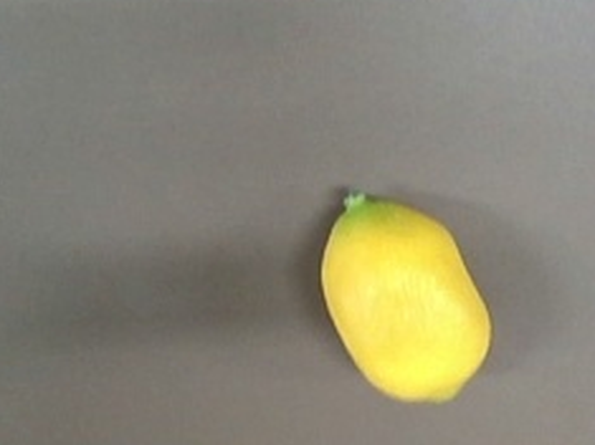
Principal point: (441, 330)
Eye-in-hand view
Output the position of the lemon relative to the camera: x, y, z in inches, axes x right, y forward, z up.
Answer: [-0.5, 14.8, 0.2]
